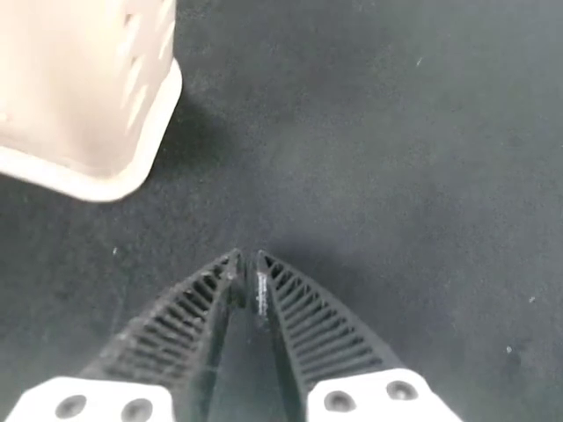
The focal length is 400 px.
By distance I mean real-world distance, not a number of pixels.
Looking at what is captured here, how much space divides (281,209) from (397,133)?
2.86 inches

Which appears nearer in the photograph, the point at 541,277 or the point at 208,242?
the point at 208,242

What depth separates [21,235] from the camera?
0.14m

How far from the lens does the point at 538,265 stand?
0.19 m

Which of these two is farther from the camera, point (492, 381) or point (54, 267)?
point (492, 381)

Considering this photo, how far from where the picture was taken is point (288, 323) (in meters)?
0.10

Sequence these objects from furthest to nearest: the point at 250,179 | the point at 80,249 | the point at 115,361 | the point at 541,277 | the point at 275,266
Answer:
the point at 541,277 → the point at 250,179 → the point at 80,249 → the point at 275,266 → the point at 115,361

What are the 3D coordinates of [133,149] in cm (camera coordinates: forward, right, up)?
(15.1, -5.4, 2.1)

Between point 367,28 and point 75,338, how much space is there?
0.631 feet

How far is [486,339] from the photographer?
0.579 ft

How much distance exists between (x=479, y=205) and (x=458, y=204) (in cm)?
1.2

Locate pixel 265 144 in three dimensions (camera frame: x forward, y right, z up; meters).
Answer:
(0.174, -0.005, 0.026)

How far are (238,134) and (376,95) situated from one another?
2.93 inches

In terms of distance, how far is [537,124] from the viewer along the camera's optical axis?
220mm

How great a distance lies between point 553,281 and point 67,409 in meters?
0.21

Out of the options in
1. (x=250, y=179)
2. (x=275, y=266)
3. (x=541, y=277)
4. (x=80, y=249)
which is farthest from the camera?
(x=541, y=277)

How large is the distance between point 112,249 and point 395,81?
0.507 feet

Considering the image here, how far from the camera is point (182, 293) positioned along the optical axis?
0.11 metres

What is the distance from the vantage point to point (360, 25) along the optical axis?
207mm

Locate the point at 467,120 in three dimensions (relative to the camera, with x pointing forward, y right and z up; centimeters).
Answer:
(20.7, 9.9, 4.3)

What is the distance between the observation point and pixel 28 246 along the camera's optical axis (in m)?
0.14

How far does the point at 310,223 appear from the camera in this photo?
170 millimetres

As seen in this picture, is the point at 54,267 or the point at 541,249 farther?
the point at 541,249
